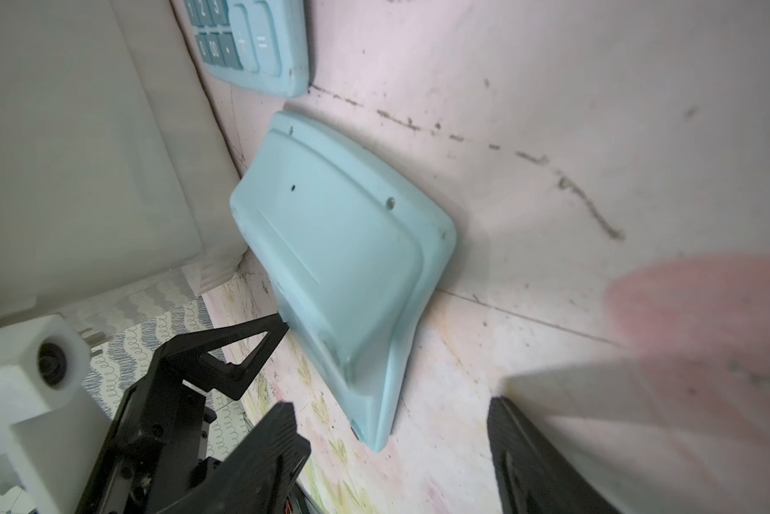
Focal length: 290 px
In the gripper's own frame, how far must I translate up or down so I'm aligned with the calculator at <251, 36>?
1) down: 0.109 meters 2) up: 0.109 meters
2)

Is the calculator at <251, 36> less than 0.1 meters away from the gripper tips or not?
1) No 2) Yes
1)

